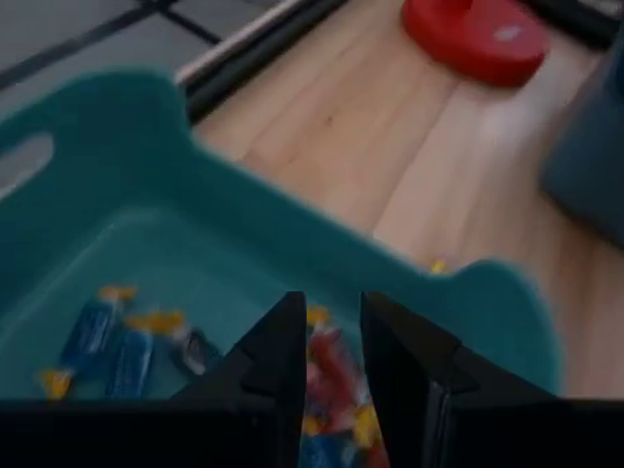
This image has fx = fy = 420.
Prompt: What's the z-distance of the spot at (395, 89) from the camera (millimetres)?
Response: Approximately 353 millimetres.

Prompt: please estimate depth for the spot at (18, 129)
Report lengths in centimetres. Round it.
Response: Somewhere near 14 centimetres.

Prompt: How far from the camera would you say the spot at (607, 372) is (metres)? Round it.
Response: Roughly 0.25 metres from the viewpoint.

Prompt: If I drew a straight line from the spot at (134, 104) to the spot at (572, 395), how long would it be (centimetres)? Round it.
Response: I'd say 27 centimetres.

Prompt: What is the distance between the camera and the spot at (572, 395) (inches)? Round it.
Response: The camera is 9 inches from the spot at (572, 395).

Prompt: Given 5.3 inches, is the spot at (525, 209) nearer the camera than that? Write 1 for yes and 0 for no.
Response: 0

